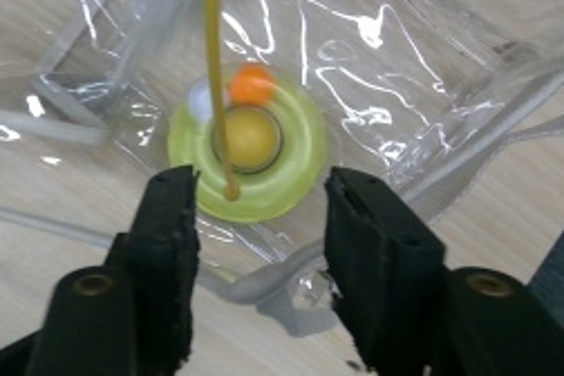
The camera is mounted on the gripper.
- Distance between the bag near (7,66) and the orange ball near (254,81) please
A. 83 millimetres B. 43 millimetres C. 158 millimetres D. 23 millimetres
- C. 158 millimetres
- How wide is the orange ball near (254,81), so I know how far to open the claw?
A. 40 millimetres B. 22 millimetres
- B. 22 millimetres
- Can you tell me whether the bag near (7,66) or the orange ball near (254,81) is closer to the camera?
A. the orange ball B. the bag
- A. the orange ball
